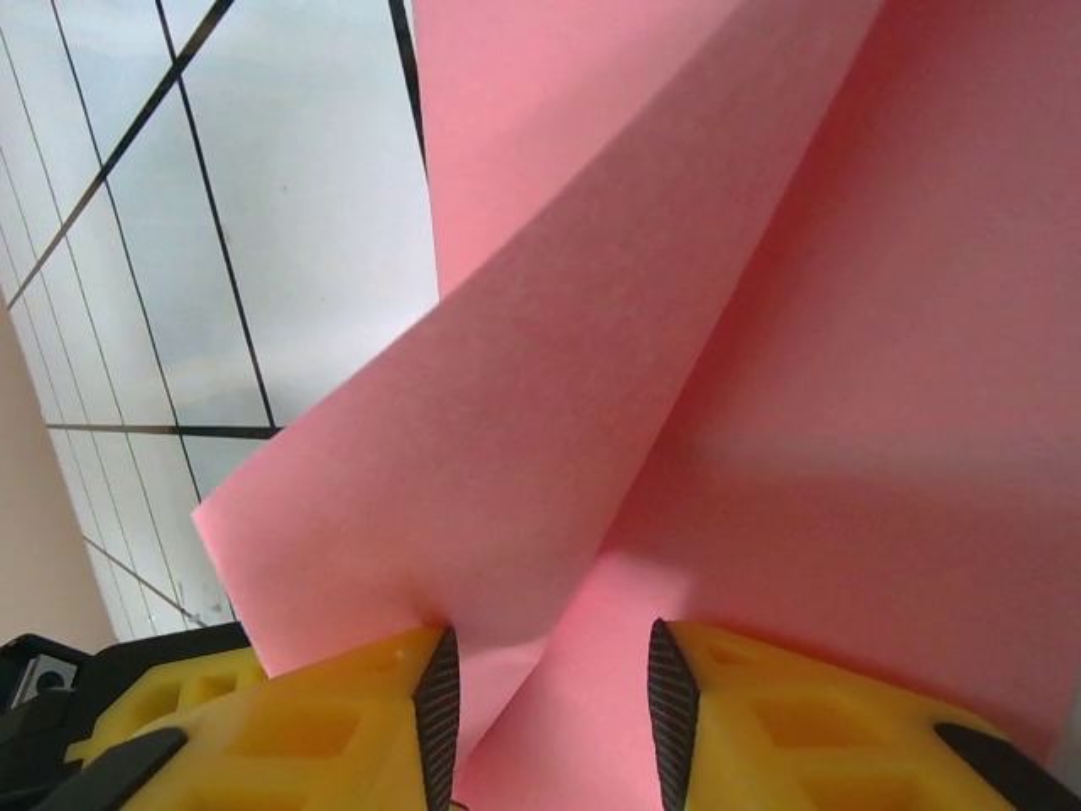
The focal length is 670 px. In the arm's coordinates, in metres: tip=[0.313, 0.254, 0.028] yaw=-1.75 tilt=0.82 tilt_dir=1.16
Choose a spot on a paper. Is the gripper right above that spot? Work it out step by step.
Paper: pixel (727, 338)
Where the gripper would land: (628, 612)
Gap right in the picture ≈ 0.015 m
Gap up in the picture ≈ 0.044 m
Picture right, in the arm's axes = (cos(yaw), sin(yaw)) = (cos(-1.75), sin(-1.75)) = (-0.178, -0.984)
Picture up, in the arm's axes = (-sin(yaw), cos(yaw)) = (0.984, -0.178)
Move = gap right × picture right + gap up × picture up = 0.015 × (-0.178, -0.984) + 0.044 × (0.984, -0.178) = (0.041, -0.023) m
Target = tip + move = (0.313, 0.254) + (0.041, -0.023) = (0.354, 0.231) m
Distance to move = √(0.041² + (-0.023)²) = 0.047 m
Lined up (within 0.02 m)? 0.047 ≥ 0.02, so no
